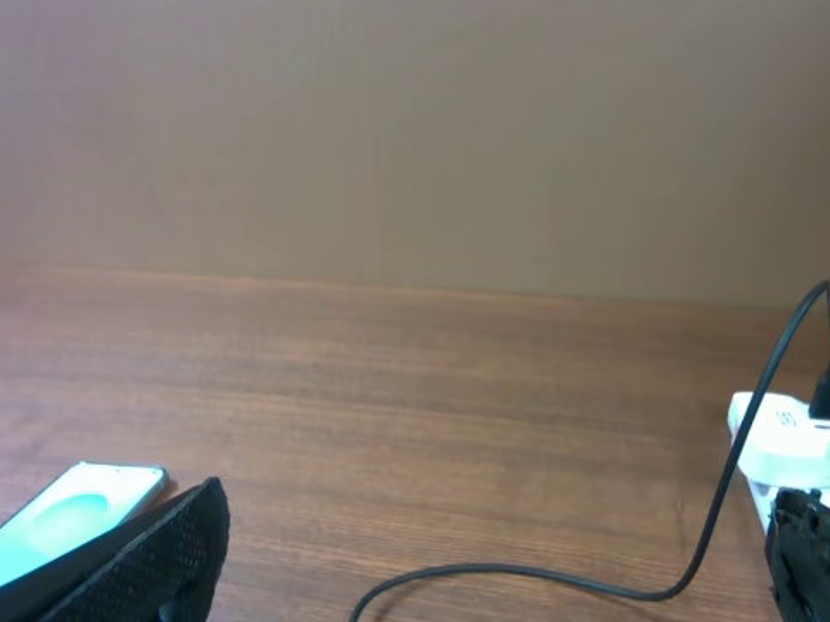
<question>How far is the phone in front of your fingers, counting only the gripper's forward direction?
1) 191 mm
2) 362 mm
3) 1303 mm
4) 686 mm</question>
<answer>1)</answer>
<question>Camera view: the phone left or right of the gripper?
1) right
2) left</question>
<answer>2)</answer>
